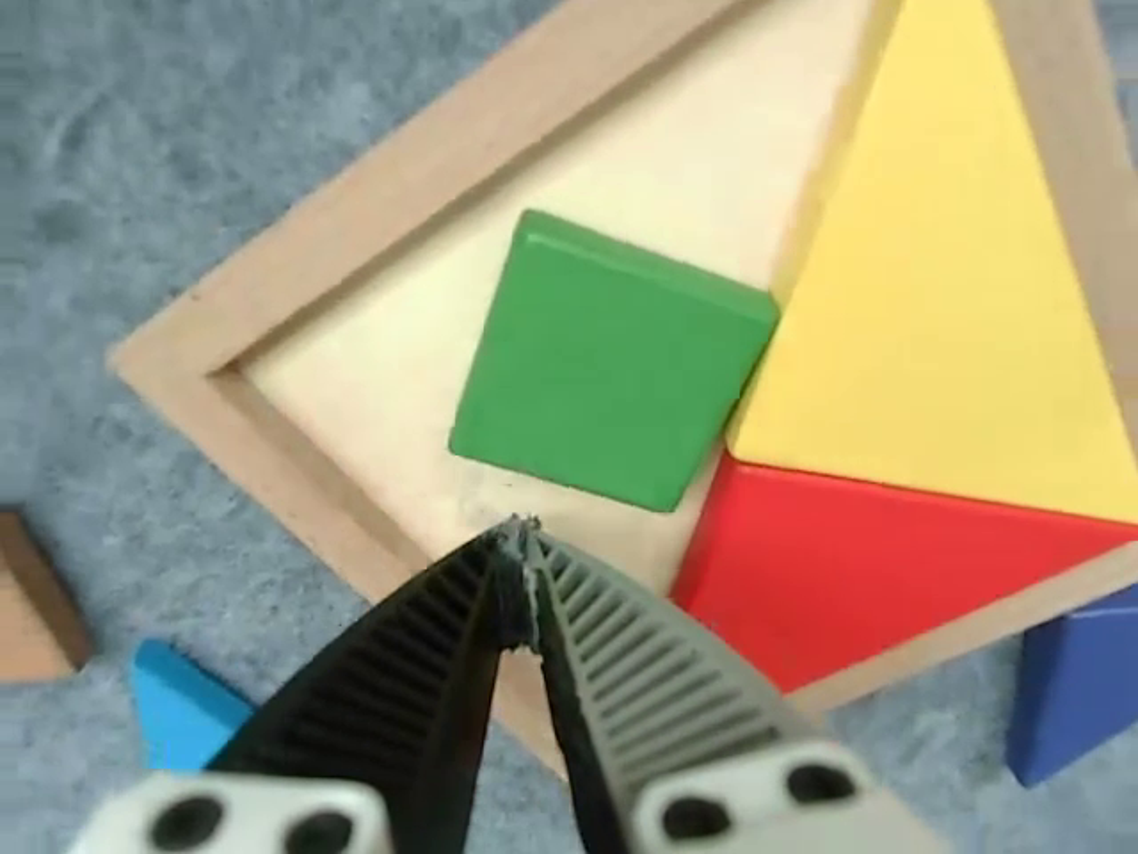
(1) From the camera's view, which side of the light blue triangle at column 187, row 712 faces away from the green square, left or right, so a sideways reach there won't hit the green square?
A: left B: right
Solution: A
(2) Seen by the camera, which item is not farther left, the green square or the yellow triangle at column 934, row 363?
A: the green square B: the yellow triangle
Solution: B
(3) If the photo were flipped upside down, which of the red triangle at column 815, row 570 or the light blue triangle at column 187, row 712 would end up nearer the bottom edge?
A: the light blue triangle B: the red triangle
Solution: B
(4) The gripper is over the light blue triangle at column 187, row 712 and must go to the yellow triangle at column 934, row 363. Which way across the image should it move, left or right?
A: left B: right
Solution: B
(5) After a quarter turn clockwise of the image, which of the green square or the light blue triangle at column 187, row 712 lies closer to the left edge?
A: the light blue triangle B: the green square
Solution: A
